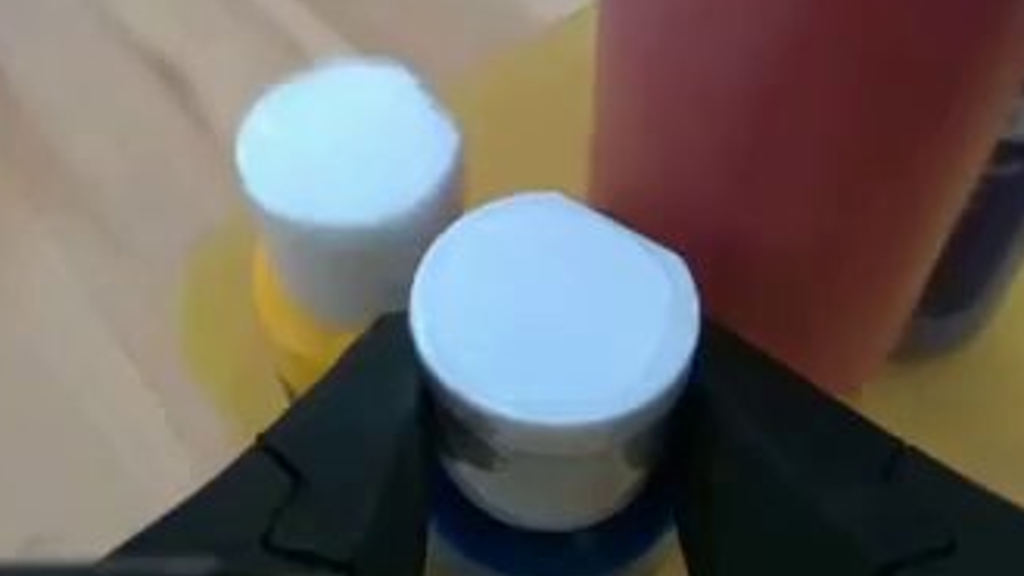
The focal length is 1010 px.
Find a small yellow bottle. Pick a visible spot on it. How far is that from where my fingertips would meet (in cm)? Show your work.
Where the fingertips would meet: pixel (557, 361), depth ≈ 10.9 cm
Small yellow bottle: pixel (343, 191), depth ≈ 11.3 cm
Ahead = object depth - fingertip depth = 11.3 - 10.9 = 0.4 cm
Right of the fingertips ≈ -2.3 cm
Down from the fingertips ≈ -1.8 cm
Straight-line distance = √(ahead² + right² + down²) = √(0.4² + (-2.3)² + (-1.8)²) = 2.9 cm
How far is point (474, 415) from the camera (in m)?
0.089
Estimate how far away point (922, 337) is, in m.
0.203
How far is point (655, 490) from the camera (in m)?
0.102
